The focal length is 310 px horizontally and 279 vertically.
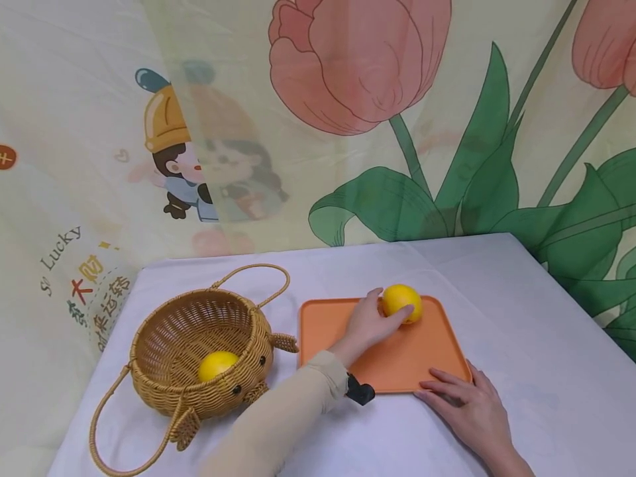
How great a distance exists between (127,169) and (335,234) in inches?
19.18

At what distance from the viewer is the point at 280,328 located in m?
0.65

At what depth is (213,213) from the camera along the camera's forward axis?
0.71 m

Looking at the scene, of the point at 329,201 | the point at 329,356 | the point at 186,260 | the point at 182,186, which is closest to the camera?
the point at 329,356

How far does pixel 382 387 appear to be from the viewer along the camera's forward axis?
56.1 centimetres

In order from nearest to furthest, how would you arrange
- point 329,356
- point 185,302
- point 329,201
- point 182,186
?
point 329,356 < point 185,302 < point 182,186 < point 329,201

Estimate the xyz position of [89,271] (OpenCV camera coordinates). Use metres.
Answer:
(-0.535, 0.087, 0.708)

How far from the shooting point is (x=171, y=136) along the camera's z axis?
0.57 meters

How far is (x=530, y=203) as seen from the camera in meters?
0.78

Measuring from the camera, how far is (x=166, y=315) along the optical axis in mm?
583

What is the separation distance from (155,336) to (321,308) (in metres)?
0.33

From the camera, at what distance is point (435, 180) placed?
2.399ft

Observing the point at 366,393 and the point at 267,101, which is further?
the point at 267,101

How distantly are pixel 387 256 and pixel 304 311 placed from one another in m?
0.29

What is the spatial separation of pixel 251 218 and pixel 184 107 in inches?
11.68

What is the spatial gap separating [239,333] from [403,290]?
0.35 m

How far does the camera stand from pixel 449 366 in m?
0.57

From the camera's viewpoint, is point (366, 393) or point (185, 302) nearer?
point (366, 393)

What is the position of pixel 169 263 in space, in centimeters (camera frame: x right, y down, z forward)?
(-39.0, 7.4, 80.0)

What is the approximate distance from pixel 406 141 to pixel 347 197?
17.8 cm

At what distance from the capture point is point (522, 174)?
0.74 metres

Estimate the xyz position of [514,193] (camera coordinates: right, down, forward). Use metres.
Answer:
(0.477, -0.122, 0.783)

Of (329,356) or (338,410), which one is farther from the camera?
(338,410)
